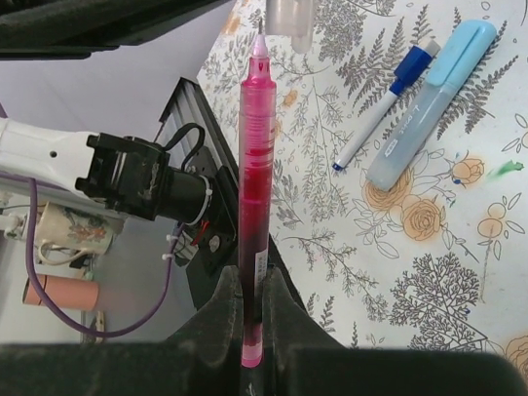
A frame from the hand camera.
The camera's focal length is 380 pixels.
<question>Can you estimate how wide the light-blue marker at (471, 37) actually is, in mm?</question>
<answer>20 millimetres</answer>
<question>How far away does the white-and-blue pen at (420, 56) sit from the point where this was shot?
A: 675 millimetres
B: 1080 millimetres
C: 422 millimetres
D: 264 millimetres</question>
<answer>D</answer>
